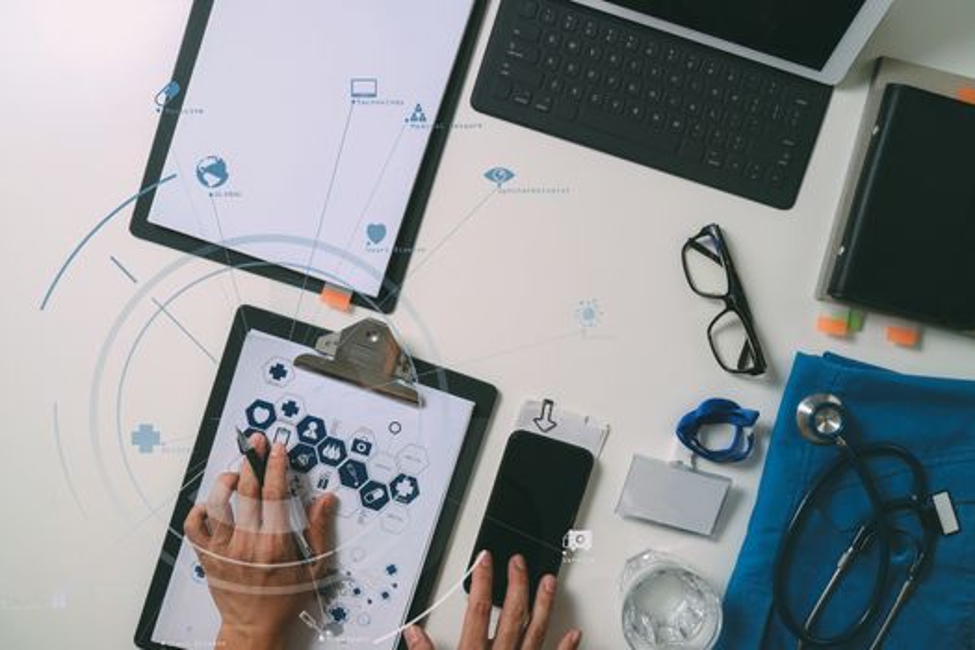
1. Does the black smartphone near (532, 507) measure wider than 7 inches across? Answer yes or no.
No.
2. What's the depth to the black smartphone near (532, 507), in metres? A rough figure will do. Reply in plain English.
The camera sees the black smartphone near (532, 507) at a depth of 0.88 metres.
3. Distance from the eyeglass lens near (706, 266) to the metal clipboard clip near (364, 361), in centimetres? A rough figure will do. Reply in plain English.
The eyeglass lens near (706, 266) lies at a distance from the metal clipboard clip near (364, 361) of about 31 centimetres.
